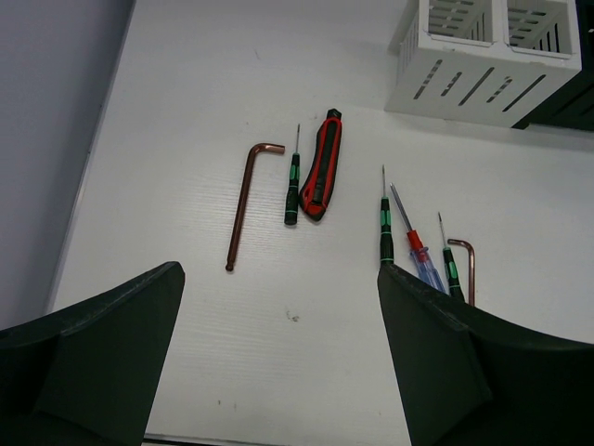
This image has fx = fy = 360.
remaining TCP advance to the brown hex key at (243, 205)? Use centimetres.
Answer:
~23.4 cm
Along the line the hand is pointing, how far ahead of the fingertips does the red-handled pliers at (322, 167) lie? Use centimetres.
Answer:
~27.7 cm
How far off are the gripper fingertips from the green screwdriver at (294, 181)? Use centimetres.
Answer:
~32.9 cm
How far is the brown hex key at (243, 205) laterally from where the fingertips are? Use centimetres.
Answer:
5.9 cm to the left
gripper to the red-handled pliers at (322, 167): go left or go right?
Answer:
Right
